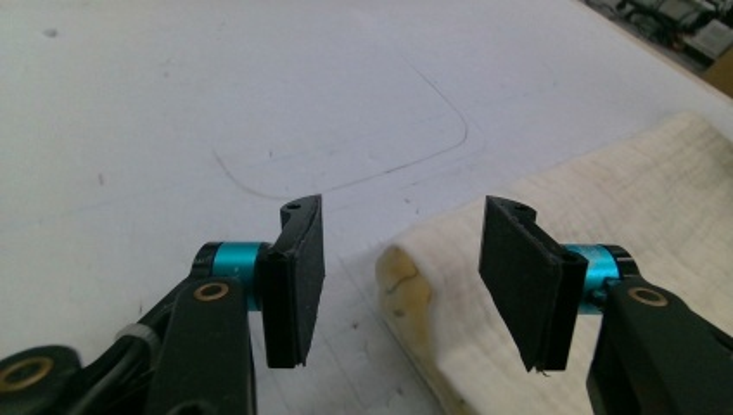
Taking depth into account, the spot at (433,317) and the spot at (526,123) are 7 in apart.
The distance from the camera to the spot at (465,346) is 5 in.
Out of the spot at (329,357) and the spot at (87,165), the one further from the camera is the spot at (87,165).
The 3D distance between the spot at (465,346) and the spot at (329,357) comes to 2 in.
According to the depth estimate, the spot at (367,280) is 6 in from the camera.
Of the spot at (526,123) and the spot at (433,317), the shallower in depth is the spot at (433,317).
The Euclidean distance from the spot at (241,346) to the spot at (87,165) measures 5 in.
